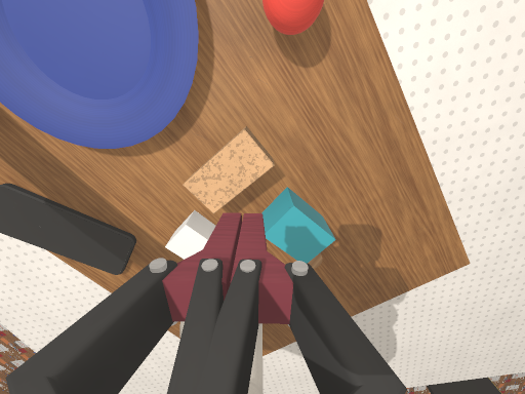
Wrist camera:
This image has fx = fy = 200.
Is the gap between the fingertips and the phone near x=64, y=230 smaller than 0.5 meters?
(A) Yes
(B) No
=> (A) Yes
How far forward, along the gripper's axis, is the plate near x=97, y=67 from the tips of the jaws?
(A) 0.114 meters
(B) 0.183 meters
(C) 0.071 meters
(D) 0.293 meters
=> (A) 0.114 meters
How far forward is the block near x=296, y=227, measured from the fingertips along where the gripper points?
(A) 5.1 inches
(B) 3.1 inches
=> (B) 3.1 inches
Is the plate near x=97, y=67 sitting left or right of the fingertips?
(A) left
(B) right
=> (A) left
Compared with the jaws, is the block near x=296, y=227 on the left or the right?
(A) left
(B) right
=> (B) right
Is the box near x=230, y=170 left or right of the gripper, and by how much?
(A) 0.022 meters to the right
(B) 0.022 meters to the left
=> (B) 0.022 meters to the left
